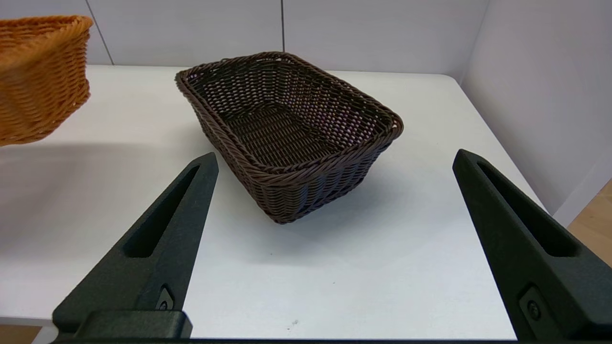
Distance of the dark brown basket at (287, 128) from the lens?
About 475 millimeters.
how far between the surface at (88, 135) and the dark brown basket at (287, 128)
About 308 millimeters.
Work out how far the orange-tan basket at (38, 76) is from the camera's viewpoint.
About 278 millimeters.
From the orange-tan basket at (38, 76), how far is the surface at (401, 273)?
About 379 millimeters.
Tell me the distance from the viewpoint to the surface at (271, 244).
About 316 millimeters.
